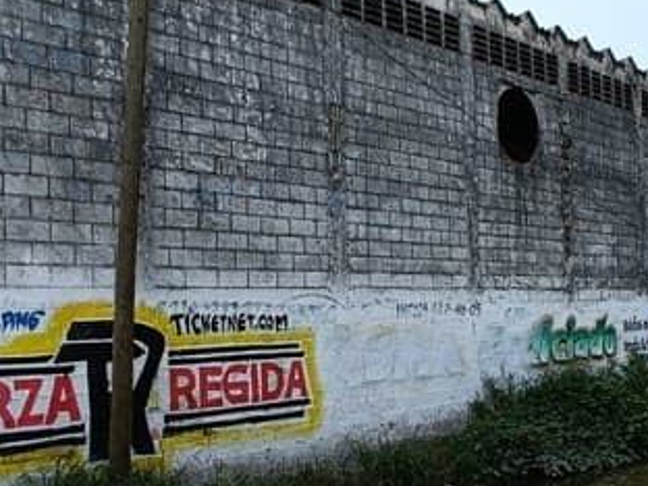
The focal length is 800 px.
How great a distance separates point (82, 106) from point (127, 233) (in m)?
1.55

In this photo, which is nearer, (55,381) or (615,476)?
(55,381)

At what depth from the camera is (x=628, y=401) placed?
432 inches

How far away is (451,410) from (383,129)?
3656 mm

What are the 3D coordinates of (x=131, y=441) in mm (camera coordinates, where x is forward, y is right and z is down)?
(6796, -1640, 1703)

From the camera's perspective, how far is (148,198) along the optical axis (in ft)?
24.4

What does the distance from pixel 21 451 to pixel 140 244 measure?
205 centimetres

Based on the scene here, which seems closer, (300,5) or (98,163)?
(98,163)

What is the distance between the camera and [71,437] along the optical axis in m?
6.68

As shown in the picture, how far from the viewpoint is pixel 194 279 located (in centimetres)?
767

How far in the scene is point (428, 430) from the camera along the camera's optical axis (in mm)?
9760

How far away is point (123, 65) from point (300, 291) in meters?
2.83

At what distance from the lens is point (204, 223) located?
7833 mm

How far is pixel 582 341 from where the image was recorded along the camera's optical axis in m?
12.4

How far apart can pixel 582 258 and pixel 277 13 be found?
6.60 m

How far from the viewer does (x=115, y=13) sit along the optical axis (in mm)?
7479

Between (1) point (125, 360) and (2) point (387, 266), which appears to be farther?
(2) point (387, 266)

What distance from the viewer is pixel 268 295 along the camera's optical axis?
8255 millimetres

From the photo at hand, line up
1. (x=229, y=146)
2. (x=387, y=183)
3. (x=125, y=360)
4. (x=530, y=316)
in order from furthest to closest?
(x=530, y=316), (x=387, y=183), (x=229, y=146), (x=125, y=360)

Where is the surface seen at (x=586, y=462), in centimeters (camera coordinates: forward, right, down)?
(967, 331, 276)

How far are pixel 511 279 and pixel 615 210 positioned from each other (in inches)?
132

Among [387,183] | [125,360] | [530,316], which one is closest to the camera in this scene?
[125,360]

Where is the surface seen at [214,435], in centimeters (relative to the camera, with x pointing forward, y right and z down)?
(757, -104, 185)
